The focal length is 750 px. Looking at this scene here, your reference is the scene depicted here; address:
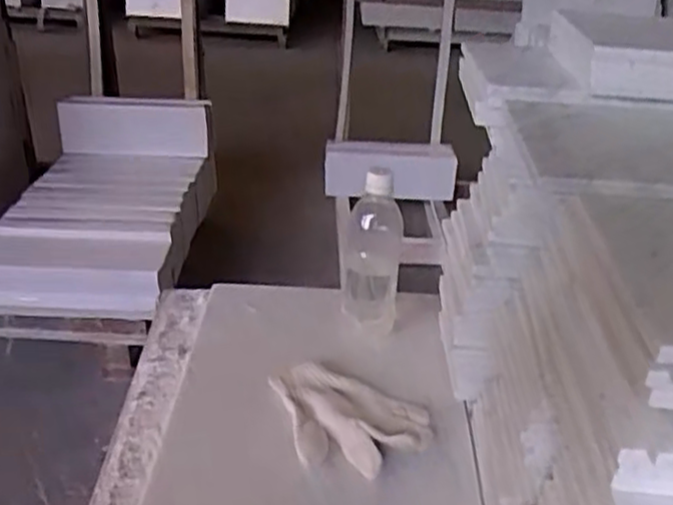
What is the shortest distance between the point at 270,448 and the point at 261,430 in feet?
0.083

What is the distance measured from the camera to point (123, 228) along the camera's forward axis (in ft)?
7.900

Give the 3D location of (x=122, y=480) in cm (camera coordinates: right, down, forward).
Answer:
(-20.0, 21.3, 71.5)

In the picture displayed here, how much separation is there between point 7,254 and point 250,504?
71.31 inches

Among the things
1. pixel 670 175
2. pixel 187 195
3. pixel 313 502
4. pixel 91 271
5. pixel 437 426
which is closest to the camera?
pixel 670 175

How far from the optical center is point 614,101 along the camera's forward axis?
610 millimetres

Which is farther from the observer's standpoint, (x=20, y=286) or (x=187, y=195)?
(x=187, y=195)

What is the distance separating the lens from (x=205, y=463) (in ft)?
2.377

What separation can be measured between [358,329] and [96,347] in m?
1.523

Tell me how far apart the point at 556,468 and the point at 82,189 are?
2333 mm

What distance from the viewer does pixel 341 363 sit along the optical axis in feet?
2.884

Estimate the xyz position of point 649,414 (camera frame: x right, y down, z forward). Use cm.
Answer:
(14.3, 7.4, 33.8)

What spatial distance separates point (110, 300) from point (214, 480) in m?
1.531

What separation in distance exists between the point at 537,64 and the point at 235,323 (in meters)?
0.474

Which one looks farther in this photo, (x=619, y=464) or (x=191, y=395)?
(x=191, y=395)

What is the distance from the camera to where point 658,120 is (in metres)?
0.592

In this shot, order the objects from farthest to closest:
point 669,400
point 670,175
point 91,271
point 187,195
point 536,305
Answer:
point 187,195, point 91,271, point 536,305, point 670,175, point 669,400

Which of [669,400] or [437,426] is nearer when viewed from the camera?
[669,400]

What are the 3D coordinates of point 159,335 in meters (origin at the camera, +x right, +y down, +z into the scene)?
(-0.218, 0.102, 0.945)

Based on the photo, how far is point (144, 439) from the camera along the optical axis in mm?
765

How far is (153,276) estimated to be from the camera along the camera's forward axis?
2.088 meters

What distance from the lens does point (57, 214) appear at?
2.690 meters

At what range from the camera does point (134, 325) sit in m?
2.185
